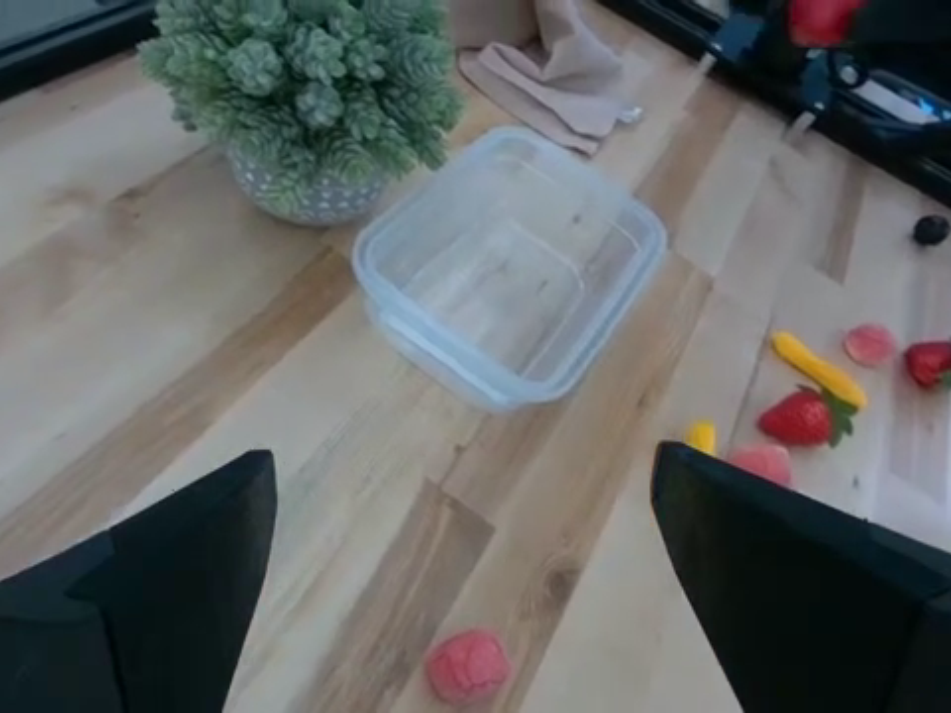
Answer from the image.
1. How far across, left or right, is the pink round toy fruit seen at (468, 664) from the jaws? Measure in m.
0.014 meters to the right.
2. What is the remaining forward travel for the fingers to reach the pink round toy fruit seen at (468, 664)? Measure in m.
Roughly 0.089 meters.
